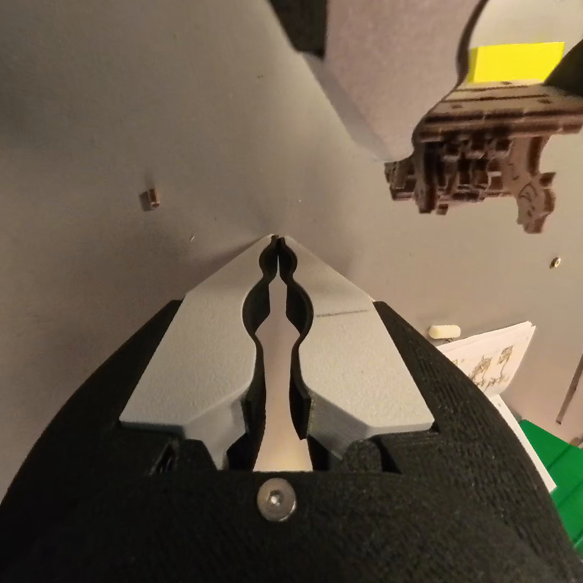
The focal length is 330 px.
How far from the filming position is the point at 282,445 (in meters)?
0.222

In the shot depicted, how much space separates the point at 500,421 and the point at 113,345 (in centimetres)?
13.2

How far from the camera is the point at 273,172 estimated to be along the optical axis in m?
0.139

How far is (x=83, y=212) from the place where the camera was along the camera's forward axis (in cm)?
11.0

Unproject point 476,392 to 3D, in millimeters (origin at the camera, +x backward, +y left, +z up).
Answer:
(-74, -39, -21)

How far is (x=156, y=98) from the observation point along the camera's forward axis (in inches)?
4.18

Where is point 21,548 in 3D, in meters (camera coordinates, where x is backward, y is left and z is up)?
(-0.050, 0.040, -0.037)

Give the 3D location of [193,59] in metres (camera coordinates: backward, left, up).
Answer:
(-0.107, 0.034, 0.080)

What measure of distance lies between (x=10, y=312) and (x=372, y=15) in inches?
5.35

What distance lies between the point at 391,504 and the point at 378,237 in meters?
0.153

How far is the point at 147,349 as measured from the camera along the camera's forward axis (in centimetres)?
8.1

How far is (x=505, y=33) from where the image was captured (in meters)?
0.171

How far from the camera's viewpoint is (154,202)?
0.384 ft

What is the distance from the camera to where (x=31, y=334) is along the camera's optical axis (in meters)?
0.118

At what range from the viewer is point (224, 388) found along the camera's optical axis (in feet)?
0.238
